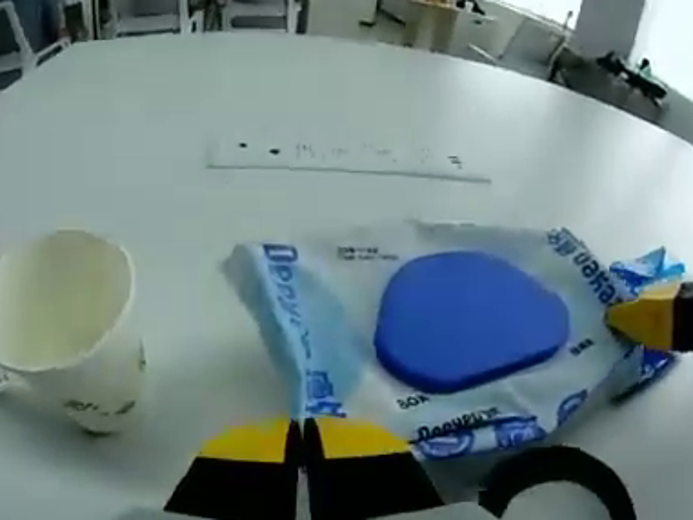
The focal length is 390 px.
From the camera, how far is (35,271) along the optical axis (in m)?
0.106

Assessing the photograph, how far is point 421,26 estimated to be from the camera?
2716 mm

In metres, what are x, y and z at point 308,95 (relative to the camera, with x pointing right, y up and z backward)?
(-0.045, 0.204, -0.446)

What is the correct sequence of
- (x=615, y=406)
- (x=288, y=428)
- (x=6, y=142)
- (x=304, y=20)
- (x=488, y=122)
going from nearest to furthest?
(x=288, y=428), (x=615, y=406), (x=6, y=142), (x=488, y=122), (x=304, y=20)

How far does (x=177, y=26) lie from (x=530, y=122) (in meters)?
2.089

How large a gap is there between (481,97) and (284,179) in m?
0.442

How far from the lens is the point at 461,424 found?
154 millimetres

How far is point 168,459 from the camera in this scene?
14.1cm

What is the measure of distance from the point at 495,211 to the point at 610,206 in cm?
20.4

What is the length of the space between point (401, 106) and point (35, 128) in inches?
18.02

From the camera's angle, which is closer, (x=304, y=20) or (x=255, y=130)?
(x=255, y=130)

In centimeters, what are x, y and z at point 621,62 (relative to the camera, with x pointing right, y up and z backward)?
(166.2, 111.5, -161.6)

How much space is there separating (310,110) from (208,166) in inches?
6.42

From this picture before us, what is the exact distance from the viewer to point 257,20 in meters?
2.171

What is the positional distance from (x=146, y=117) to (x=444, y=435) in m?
0.402

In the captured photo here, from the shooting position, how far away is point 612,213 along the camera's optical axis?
0.375 meters

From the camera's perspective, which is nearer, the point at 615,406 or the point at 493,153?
the point at 615,406

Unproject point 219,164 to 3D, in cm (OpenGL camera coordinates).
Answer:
(-10.7, 8.0, -30.6)

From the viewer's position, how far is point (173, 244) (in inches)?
9.18

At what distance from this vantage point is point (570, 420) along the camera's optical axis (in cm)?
18.4

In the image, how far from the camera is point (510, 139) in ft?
1.510

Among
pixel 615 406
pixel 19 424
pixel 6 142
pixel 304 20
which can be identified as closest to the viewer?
pixel 19 424

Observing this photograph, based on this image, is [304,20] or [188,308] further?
[304,20]
